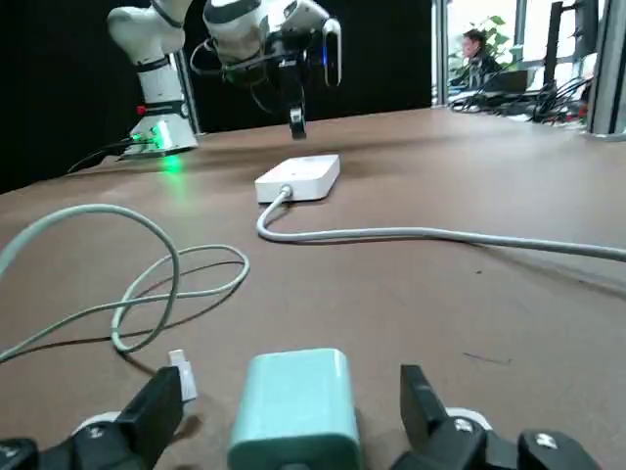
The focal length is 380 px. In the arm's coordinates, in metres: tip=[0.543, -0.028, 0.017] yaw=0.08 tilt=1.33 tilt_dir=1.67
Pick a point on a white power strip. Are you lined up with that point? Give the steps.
White power strip: at (309, 175)
Going straight down, the gripper lands at: (293, 369)
Error right in the image ≈ 0.004 m
Error up in the image ≈ 0.334 m
Image right, in the arm's axes = (cos(yaw), sin(yaw)) = (cos(0.08), sin(0.08)) = (0.997, 0.080)
Image up, in the arm's axes = (-sin(yaw), cos(yaw)) = (-0.080, 0.997)
Move = error right × image right + error up × image up = 0.004 × (0.997, 0.080) + 0.334 × (-0.080, 0.997) = (-0.023, 0.333) m
Goal = tip + move = (0.543, -0.028) + (-0.023, 0.333) = (0.520, 0.305) m
Distance to move = √((-0.023)² + 0.333²) = 0.334 m
Lined up (within 0.02 m)? 0.334 ≥ 0.02, so no
